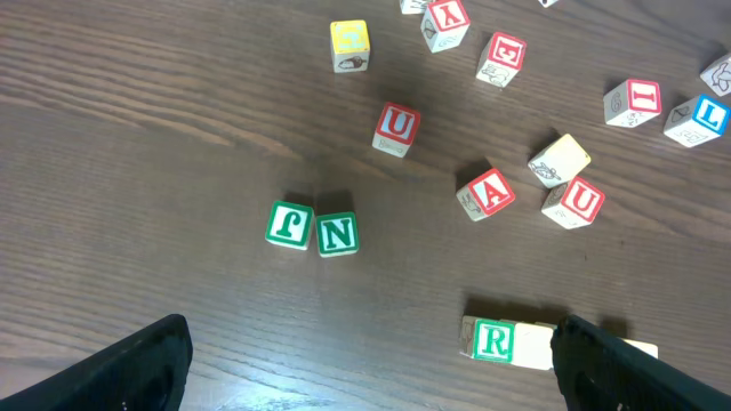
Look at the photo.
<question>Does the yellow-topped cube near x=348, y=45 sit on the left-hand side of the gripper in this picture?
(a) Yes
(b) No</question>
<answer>a</answer>
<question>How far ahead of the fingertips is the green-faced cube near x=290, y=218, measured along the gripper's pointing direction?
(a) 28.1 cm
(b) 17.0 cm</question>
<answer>b</answer>
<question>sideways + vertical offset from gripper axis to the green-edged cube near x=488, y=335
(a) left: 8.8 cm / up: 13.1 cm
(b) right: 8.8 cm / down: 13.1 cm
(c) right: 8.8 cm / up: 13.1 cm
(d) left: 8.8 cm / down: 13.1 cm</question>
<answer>b</answer>
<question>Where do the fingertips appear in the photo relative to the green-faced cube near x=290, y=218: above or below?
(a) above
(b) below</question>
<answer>b</answer>
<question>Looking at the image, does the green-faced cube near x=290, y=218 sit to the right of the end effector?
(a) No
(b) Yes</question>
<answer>a</answer>
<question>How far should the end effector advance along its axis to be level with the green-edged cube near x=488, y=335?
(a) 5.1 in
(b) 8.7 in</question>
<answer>a</answer>
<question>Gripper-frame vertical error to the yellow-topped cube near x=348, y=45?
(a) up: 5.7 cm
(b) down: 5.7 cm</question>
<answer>a</answer>
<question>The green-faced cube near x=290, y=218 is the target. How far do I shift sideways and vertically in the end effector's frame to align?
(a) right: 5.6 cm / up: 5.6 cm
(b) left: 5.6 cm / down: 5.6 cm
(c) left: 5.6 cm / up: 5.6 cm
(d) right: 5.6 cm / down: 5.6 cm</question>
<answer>b</answer>
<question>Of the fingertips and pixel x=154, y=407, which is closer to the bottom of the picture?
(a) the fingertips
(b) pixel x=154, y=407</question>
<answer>b</answer>
